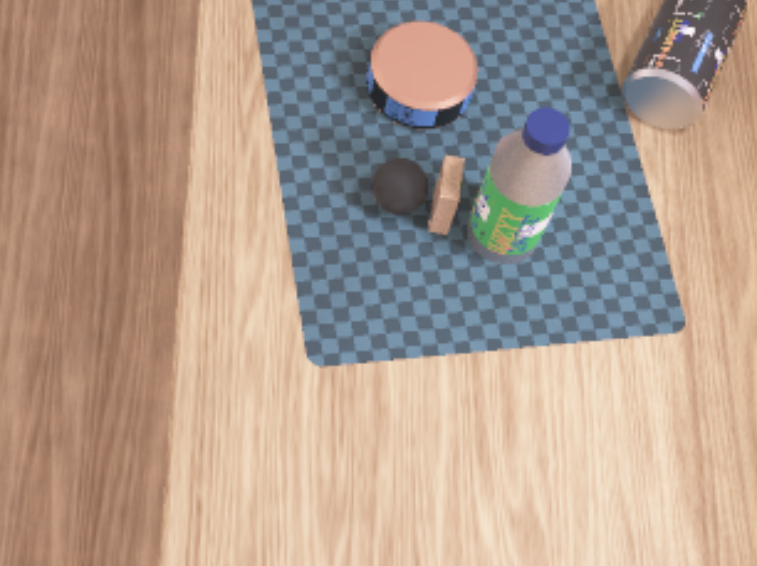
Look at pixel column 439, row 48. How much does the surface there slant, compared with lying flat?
Roughly 0 degrees.

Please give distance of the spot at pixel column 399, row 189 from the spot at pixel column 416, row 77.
Roughly 0.105 m.

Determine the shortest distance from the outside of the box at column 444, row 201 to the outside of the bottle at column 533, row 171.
Roughly 0.015 m.

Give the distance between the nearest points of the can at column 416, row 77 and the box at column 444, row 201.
Roughly 0.054 m.

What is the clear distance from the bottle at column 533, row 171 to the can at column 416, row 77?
Roughly 0.073 m.

